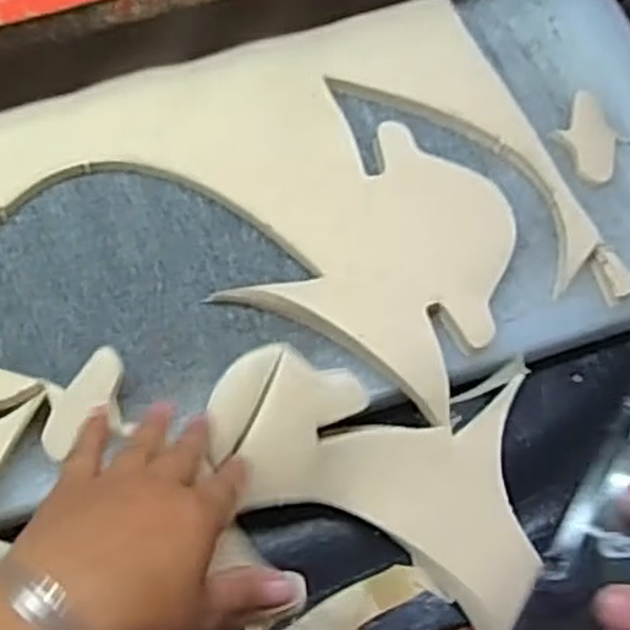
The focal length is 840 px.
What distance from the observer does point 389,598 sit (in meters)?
0.48

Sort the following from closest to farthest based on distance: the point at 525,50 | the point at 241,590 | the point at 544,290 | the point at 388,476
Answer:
1. the point at 241,590
2. the point at 388,476
3. the point at 544,290
4. the point at 525,50

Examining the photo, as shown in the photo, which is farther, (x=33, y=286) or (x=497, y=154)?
(x=497, y=154)

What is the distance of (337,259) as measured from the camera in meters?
0.55

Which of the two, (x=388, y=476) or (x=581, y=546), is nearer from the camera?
(x=581, y=546)

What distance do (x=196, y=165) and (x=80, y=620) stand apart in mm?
351

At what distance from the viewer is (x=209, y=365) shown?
0.52 metres

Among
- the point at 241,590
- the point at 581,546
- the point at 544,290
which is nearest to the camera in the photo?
the point at 581,546

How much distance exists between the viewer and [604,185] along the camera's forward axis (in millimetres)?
606

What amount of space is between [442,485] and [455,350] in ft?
0.29

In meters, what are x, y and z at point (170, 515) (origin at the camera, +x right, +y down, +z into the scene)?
(-0.060, 0.084, 0.336)

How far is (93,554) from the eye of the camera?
306 millimetres

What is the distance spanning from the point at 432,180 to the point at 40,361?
0.28 metres

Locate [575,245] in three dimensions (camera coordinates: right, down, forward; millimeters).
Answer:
(166, -42, 570)

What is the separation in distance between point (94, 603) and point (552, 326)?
0.36 meters

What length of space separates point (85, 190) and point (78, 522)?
0.29 meters

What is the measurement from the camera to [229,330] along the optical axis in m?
0.52

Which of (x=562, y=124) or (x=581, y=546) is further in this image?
(x=562, y=124)

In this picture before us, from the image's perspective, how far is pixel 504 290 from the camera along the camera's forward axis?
563 mm

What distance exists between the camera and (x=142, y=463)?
0.39 m

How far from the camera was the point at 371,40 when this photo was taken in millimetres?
614

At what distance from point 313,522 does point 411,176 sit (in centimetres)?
23.5

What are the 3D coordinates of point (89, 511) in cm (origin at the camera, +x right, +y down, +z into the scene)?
(-9.4, 8.2, 33.5)
